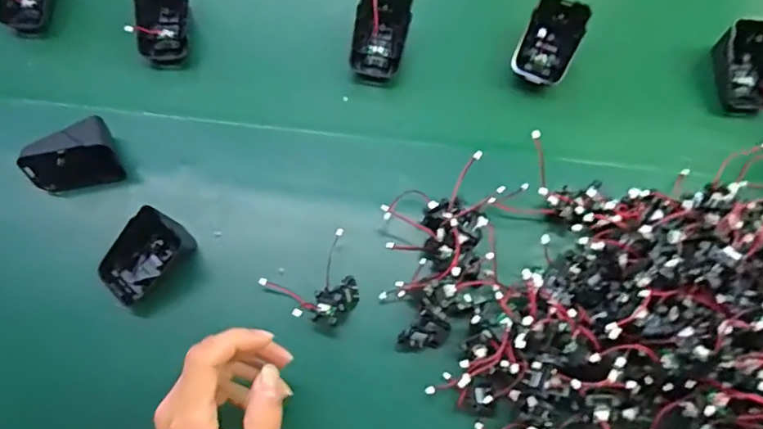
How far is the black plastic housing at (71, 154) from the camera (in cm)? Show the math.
Edge pixels: (28, 179), (114, 140)
Real span ≈ 7.3 cm
Span in the image = √((114 - 28)² + (179 - 140)²) = 94 px
Focal length ≈ 580 px
Distance = focal length × real span / span in the image = 580 × 7.3 / 94 = 45.0 cm
